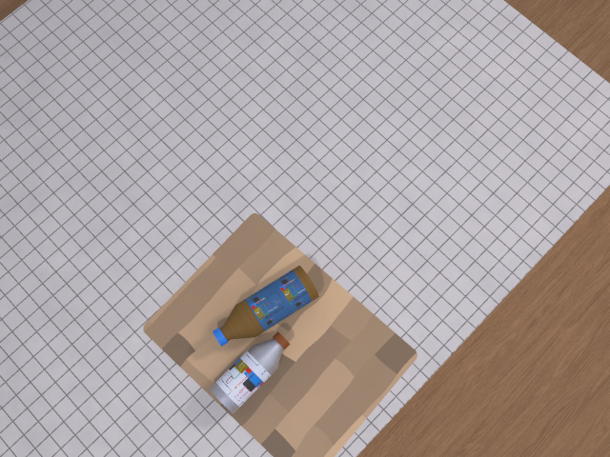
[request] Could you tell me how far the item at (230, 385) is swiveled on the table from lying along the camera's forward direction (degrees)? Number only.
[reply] 47
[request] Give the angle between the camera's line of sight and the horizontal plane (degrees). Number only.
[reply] 73
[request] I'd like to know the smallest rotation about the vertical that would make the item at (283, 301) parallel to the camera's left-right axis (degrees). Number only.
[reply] 33
